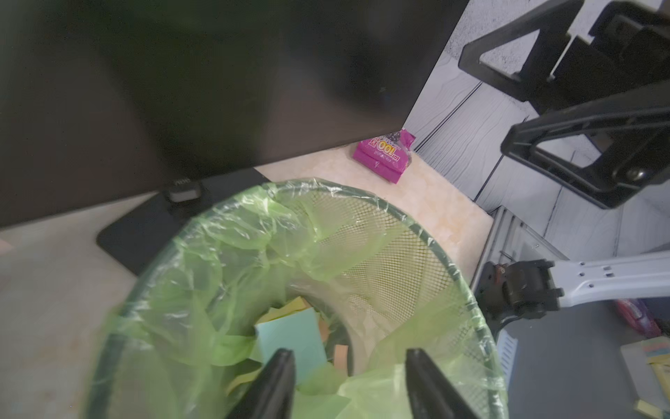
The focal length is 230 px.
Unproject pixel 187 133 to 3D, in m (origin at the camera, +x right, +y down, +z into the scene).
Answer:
(-0.128, -0.066, 0.196)

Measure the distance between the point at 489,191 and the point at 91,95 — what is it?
2.637ft

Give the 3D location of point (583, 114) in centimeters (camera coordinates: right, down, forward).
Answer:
(11.9, -4.7, 11.4)

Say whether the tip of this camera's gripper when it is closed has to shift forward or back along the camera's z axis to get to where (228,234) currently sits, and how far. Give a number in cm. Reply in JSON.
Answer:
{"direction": "forward", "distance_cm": 5.6}

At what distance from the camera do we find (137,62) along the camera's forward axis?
0.142m

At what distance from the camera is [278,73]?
19.7 centimetres

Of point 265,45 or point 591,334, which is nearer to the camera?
point 265,45

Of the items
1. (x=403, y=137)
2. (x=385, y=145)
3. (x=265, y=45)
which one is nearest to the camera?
(x=265, y=45)

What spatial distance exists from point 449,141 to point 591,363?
59.4 cm

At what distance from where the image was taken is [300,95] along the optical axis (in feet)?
0.747

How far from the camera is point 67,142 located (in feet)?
0.499

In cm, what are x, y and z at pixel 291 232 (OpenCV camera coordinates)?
(-3.7, 1.1, 17.9)

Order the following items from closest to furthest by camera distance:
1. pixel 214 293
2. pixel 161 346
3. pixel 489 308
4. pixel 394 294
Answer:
pixel 161 346 → pixel 214 293 → pixel 394 294 → pixel 489 308

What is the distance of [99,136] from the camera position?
6.27 inches

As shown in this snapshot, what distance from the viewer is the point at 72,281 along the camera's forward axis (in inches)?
12.26

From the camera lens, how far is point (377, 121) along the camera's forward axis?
32.5 centimetres

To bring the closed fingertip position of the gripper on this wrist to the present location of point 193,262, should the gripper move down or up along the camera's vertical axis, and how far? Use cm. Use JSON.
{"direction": "up", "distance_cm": 2.6}

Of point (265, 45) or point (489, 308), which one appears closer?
point (265, 45)

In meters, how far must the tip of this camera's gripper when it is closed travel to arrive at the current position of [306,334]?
0.240

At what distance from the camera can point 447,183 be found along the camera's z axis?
660mm

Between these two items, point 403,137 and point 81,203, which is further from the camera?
point 403,137

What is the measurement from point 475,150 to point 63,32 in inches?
29.29

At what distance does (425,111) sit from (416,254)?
1.898 ft

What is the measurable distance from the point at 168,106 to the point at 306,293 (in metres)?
0.254

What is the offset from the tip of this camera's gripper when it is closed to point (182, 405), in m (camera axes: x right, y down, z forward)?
(-0.081, 0.040, 0.025)

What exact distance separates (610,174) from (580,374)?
0.625m

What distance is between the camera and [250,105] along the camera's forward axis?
207mm
